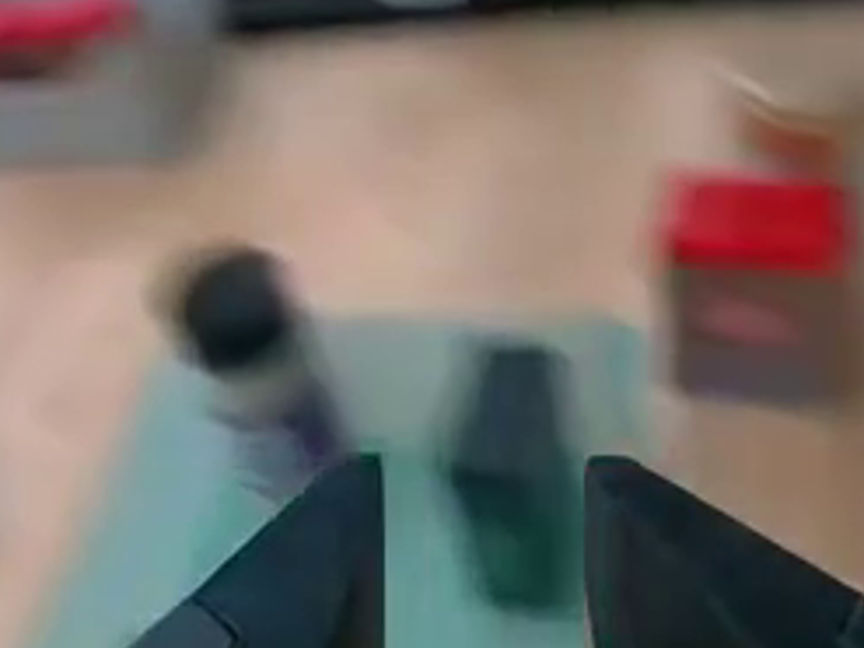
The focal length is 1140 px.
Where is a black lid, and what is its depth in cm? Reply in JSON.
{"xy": [232, 309], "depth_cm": 38.2}
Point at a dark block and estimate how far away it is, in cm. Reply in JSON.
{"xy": [512, 471], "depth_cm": 34.9}
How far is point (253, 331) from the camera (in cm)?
38.1
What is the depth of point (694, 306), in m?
0.418
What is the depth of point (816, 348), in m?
0.412
